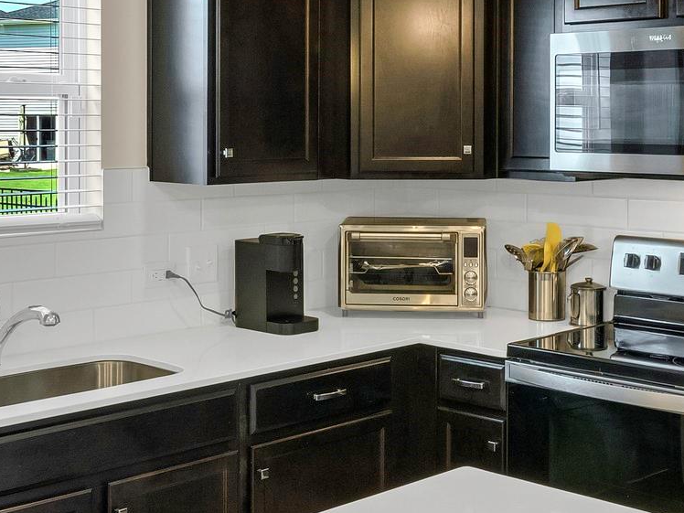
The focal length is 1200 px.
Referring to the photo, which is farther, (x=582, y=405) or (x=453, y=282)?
(x=453, y=282)

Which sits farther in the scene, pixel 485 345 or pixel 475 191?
pixel 475 191

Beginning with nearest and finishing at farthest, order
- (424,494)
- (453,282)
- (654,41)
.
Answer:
(424,494) < (654,41) < (453,282)

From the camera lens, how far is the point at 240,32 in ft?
12.2

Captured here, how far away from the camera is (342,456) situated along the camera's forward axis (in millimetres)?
3724

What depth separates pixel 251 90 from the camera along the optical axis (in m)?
3.77

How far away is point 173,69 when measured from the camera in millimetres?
3787

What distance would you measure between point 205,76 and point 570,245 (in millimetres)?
1376

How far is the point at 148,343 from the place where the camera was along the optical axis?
3.79 metres

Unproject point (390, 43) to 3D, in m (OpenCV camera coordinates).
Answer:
(0.16, -0.71, 3.94)

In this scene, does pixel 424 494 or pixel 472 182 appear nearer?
pixel 424 494

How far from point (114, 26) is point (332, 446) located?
1.47 meters

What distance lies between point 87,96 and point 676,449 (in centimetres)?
202

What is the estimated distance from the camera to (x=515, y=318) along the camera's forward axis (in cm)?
427

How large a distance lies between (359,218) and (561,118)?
3.28ft

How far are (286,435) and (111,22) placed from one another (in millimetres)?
1386

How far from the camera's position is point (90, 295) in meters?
3.77

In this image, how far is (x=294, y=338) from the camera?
3.87 metres

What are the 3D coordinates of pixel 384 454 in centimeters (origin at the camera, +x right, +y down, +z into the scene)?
(14, 61, 386)

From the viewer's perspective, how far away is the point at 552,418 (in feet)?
11.7

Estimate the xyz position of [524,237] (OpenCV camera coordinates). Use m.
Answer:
(0.67, -0.07, 4.40)

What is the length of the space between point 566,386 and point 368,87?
3.89ft

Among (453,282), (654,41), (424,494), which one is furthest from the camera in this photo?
(453,282)
